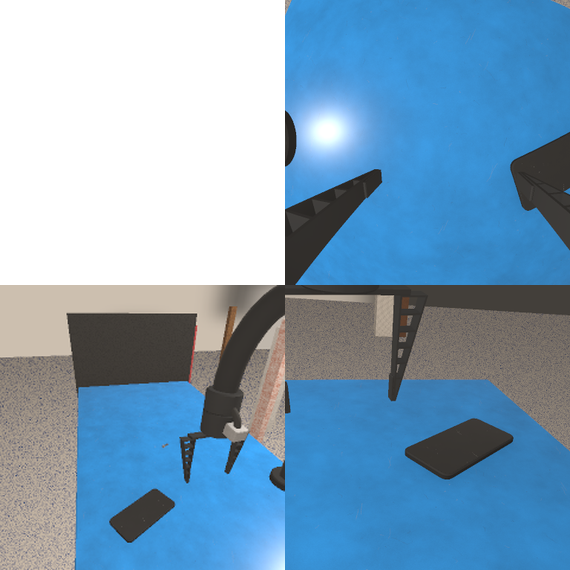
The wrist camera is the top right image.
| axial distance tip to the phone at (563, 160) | 7.0 cm |
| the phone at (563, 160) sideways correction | 14.6 cm right |
